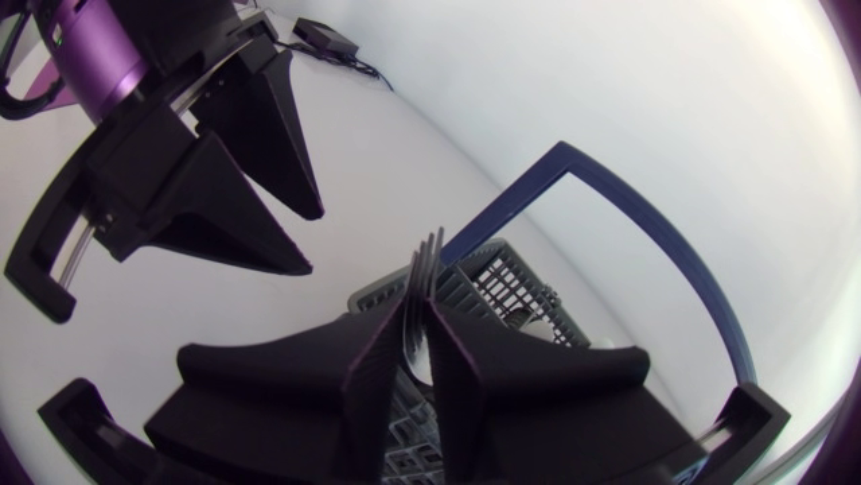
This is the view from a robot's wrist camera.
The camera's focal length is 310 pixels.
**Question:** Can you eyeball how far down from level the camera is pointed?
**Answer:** About 33 deg.

